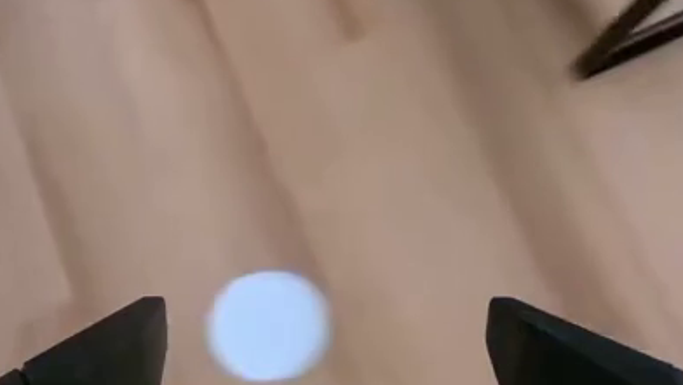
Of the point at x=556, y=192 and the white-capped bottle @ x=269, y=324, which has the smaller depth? white-capped bottle @ x=269, y=324
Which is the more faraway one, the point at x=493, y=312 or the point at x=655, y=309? point at x=655, y=309
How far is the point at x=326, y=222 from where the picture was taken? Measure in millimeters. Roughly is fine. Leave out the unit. 326
